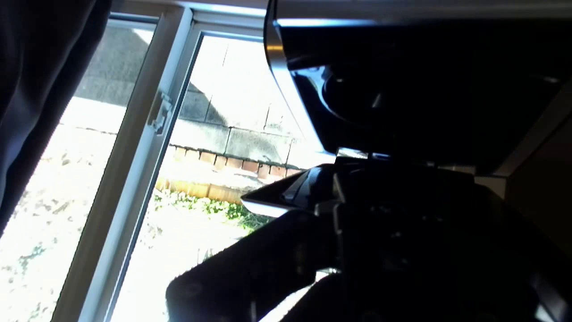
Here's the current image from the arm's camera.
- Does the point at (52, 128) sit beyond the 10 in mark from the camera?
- yes
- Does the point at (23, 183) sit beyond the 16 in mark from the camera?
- yes
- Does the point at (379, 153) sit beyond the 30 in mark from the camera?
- no
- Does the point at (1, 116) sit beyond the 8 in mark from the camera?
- yes
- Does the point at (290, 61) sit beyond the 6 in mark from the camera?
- yes
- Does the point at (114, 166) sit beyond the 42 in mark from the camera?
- no
